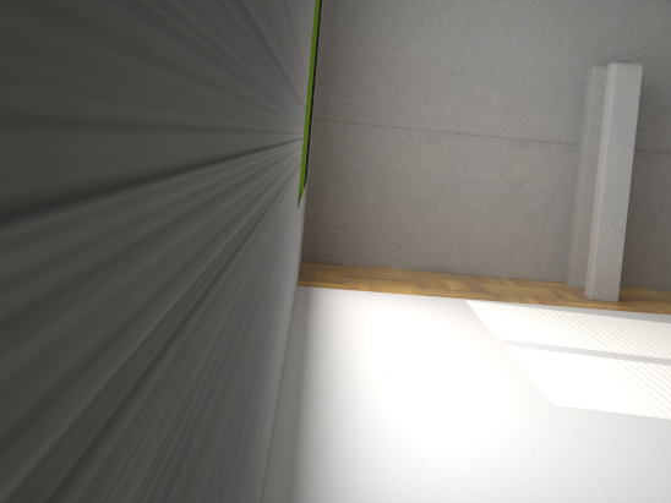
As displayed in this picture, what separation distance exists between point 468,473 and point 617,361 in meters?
2.22

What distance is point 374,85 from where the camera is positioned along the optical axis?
8.26 meters

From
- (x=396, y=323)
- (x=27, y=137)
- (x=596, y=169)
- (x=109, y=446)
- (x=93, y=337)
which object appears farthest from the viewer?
(x=596, y=169)

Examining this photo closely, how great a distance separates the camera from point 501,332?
19.3 feet

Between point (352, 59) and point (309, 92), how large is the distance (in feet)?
8.70

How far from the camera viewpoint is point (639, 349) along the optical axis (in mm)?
5682

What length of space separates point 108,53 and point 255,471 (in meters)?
1.91

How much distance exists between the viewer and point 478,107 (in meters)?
8.29

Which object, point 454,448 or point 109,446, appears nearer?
point 109,446

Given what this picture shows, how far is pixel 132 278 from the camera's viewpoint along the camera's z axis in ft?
1.55

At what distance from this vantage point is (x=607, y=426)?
3992 mm

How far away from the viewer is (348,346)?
5148 millimetres

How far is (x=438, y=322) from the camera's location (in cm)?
605

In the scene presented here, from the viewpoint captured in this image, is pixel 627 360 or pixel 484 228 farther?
pixel 484 228

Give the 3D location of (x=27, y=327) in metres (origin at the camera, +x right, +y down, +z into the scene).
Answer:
(-0.08, 0.02, 0.30)

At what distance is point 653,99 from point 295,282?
12.3 ft

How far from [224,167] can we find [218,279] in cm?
10

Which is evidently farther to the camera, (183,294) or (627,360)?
(627,360)

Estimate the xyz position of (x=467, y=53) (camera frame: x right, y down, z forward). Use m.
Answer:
(1.01, -1.53, 8.25)

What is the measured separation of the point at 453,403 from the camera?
419cm

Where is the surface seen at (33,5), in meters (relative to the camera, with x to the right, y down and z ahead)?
(-0.08, -0.06, 0.28)

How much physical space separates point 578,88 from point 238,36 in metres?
7.74

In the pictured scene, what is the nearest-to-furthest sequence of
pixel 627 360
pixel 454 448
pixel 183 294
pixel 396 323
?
pixel 183 294 → pixel 454 448 → pixel 627 360 → pixel 396 323
